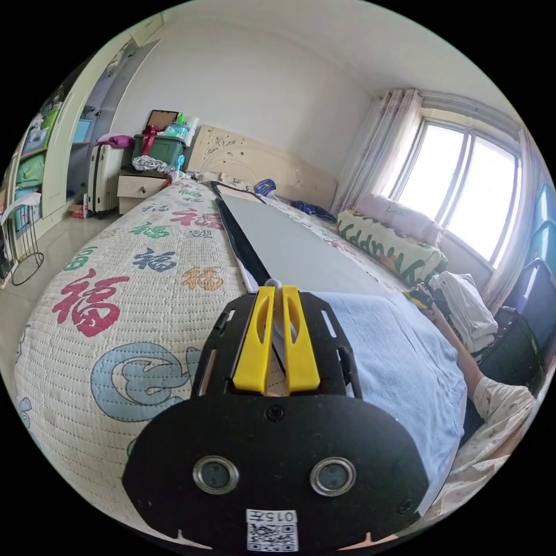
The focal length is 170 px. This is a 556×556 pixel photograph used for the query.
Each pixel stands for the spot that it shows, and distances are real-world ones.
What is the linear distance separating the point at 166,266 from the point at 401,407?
425 millimetres

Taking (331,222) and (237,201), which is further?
(331,222)

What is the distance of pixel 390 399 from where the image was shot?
14.1 centimetres

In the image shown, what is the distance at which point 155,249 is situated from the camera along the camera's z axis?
29.5 centimetres

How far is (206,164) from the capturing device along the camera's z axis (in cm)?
158.1

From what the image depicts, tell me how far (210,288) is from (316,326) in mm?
215

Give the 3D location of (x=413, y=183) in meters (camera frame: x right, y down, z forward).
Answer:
(1.829, -1.299, 1.562)

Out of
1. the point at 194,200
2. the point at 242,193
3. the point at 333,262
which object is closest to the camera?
the point at 333,262

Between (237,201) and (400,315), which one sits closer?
(400,315)

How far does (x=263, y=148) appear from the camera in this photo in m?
1.75

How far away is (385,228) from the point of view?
115.6 centimetres

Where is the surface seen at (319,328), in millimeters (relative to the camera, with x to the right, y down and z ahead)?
(22, 27, 85)

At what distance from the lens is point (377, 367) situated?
0.18m

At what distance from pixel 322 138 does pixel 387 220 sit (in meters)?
1.76

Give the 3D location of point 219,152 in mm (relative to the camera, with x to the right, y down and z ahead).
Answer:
(-695, -1497, 1572)

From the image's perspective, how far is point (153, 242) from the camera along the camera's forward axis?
1.026 ft

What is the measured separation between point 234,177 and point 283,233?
1628mm

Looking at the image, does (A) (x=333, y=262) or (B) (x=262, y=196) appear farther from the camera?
(B) (x=262, y=196)

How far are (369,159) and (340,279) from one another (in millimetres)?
2306

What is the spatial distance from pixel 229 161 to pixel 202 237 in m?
1.87

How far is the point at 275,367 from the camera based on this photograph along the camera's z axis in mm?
181

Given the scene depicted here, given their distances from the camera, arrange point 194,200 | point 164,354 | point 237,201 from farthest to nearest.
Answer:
1. point 237,201
2. point 194,200
3. point 164,354

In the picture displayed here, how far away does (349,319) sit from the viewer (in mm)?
247
